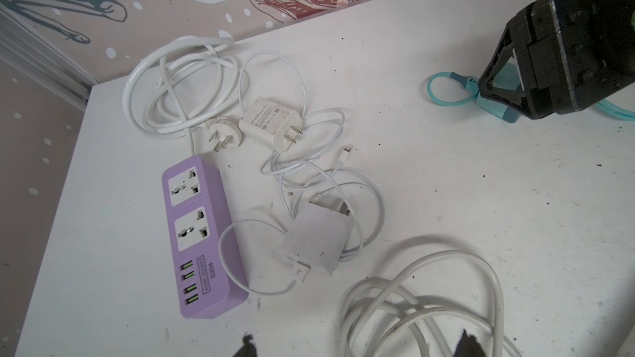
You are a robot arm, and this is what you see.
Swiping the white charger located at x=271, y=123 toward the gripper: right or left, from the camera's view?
right

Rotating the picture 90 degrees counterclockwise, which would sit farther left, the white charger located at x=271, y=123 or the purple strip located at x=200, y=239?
the white charger

